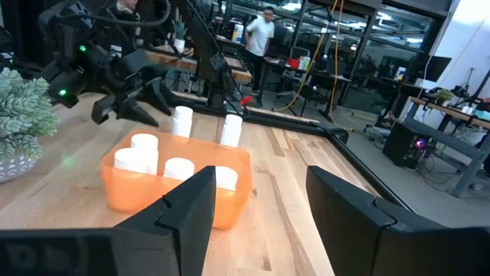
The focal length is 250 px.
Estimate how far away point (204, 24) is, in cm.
60.5
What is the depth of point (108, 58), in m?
0.458
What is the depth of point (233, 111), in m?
0.776
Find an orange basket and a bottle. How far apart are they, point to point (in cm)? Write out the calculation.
Orange basket: at (135, 188), depth ~ 29.4 cm
Bottle: at (182, 115), depth ~ 51.6 cm
Gap across the image ~ 10.7 cm
Depth gap = 51.6 - 29.4 = 22.2 cm
Total distance = sqrt(gap across the image**2 + depth gap**2) = sqrt(10.7**2 + 22.2**2) = 24.6 cm
